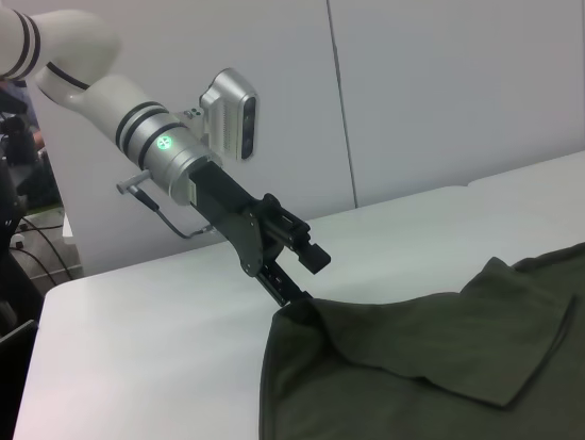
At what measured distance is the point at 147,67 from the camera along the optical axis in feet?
2.747

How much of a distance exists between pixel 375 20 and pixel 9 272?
54.88 inches

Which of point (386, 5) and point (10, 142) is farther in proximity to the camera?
point (10, 142)

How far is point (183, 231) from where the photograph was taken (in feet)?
3.023

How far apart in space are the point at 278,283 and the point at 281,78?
0.395 metres

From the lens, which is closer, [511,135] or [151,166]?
[151,166]

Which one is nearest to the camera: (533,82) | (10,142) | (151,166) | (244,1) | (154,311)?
(151,166)

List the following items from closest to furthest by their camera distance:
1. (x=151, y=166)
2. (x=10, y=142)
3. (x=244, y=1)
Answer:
(x=151, y=166) → (x=244, y=1) → (x=10, y=142)

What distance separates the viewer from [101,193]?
0.881 meters

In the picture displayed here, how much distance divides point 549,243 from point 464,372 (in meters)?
0.271

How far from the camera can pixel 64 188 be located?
87.2cm

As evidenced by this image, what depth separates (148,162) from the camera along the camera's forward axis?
1.818ft

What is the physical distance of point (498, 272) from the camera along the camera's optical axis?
611 millimetres

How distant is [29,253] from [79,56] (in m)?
1.762

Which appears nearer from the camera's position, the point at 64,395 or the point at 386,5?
the point at 64,395

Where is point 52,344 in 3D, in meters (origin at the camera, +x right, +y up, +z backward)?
(-0.252, -0.131, -0.684)

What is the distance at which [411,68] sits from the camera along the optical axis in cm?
91.5

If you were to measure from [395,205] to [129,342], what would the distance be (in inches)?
17.11

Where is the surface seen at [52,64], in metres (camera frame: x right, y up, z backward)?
(-0.202, 0.131, -0.555)

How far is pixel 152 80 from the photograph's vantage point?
84.4 cm

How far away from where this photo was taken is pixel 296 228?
0.515 m

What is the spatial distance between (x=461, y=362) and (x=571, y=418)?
0.098 meters

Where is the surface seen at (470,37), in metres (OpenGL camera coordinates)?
(0.253, 0.258, -0.922)
